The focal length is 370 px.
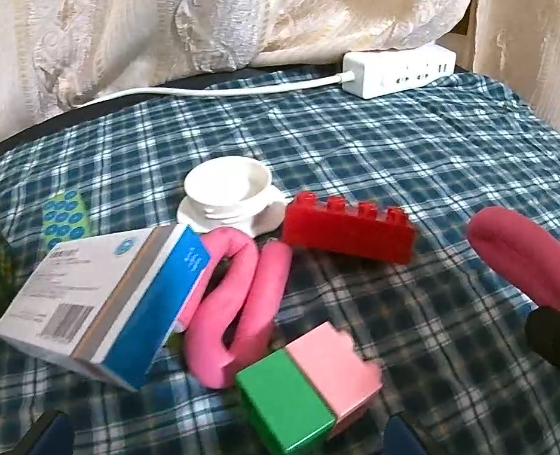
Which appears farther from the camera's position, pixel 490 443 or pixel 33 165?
pixel 33 165

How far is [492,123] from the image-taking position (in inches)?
13.50

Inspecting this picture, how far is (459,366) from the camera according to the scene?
0.145m

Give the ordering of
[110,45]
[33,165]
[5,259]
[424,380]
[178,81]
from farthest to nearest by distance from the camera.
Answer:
[178,81] > [110,45] > [33,165] > [5,259] > [424,380]

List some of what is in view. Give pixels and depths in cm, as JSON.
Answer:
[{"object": "white cup", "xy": [230, 192], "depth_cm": 20.6}, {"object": "red brick", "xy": [349, 226], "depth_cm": 17.4}, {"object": "white-and-blue carton", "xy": [113, 312], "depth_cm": 11.2}, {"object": "green-and-pink block", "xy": [311, 399], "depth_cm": 10.7}, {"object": "light pink foam roller", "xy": [239, 312], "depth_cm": 15.5}]

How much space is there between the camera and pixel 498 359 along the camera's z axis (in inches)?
5.81

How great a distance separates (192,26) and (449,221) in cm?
29.1

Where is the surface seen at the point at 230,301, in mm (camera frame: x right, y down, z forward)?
(-21, 30, 150)

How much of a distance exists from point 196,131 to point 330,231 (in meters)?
0.176

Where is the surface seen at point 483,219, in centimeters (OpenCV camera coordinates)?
(8.8, -0.8, 14.2)

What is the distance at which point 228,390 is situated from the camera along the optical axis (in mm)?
137

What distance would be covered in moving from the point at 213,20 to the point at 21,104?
0.229 meters

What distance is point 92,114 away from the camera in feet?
1.166

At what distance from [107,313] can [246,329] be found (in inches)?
2.20

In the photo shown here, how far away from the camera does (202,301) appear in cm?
16.0

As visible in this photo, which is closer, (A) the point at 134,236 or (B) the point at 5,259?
(A) the point at 134,236

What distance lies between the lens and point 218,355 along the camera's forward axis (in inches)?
5.00

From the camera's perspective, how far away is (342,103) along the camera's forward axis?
0.345 m
